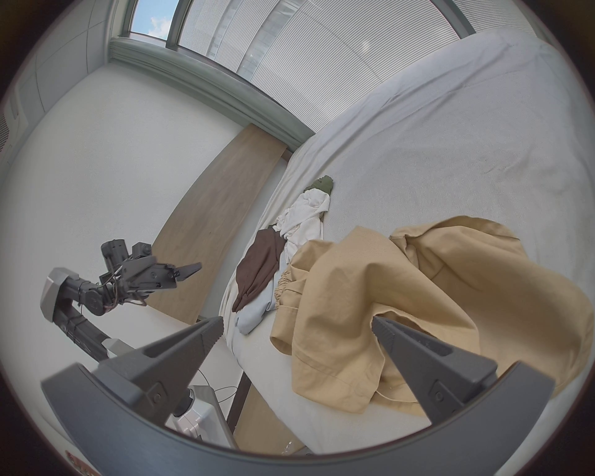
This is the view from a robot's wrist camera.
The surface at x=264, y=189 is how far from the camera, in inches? 46.7 inches.
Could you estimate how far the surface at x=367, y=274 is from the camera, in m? 0.136 meters.
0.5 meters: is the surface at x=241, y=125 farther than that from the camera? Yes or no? Yes.
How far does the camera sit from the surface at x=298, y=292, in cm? 22.1 centimeters.
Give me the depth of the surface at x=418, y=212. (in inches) 8.6 inches.
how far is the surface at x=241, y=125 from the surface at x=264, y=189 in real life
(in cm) 67.2 centimeters.
